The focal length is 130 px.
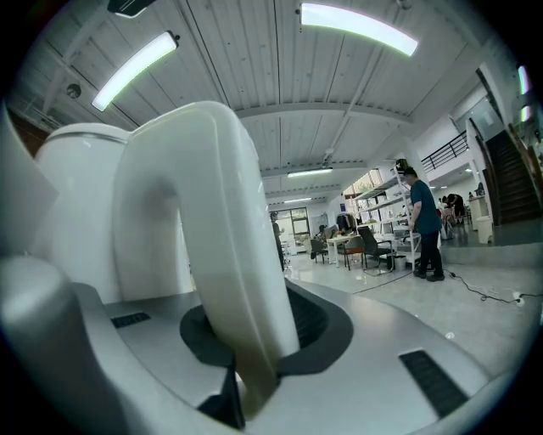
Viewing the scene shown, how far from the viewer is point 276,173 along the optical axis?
11.364 feet

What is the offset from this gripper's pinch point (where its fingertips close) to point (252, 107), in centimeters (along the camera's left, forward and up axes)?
(29.5, 147.4, 168.6)

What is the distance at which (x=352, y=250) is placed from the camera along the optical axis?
106.39 inches

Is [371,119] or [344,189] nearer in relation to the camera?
[371,119]

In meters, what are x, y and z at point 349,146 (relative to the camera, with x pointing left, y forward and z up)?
(-1.847, 2.653, 1.716)

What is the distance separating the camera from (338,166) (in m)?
3.390

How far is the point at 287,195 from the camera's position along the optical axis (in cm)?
481.6

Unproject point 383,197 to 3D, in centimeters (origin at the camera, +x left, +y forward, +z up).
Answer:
(-486.6, 464.1, 87.4)

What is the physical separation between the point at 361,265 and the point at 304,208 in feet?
9.649

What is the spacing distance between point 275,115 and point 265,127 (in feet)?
1.640

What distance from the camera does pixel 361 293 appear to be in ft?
5.091

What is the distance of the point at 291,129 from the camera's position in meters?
2.127

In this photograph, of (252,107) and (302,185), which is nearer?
(252,107)

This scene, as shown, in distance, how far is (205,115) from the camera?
0.200 feet

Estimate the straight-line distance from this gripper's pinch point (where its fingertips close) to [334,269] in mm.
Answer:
3527

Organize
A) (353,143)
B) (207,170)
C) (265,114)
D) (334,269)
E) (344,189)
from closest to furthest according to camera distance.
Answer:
(207,170)
(265,114)
(353,143)
(334,269)
(344,189)

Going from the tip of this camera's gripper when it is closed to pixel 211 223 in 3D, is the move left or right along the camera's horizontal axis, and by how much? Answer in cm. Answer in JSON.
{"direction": "left", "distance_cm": 2.4}

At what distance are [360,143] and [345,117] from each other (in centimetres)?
123.1

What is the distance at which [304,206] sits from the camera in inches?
200.28

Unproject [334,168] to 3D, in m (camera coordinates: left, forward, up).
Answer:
(-1.781, 3.405, 1.404)

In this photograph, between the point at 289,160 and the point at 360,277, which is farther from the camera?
the point at 289,160

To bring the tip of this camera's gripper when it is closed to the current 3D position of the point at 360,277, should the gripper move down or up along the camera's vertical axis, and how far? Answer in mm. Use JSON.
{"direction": "down", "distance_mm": 1116}

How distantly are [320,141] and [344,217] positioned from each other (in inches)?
123.68

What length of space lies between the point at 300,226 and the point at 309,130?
3.486 m

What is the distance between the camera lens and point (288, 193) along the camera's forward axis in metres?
4.843

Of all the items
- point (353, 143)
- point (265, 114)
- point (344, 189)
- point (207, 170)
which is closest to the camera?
point (207, 170)

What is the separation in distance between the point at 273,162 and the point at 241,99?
1828 millimetres
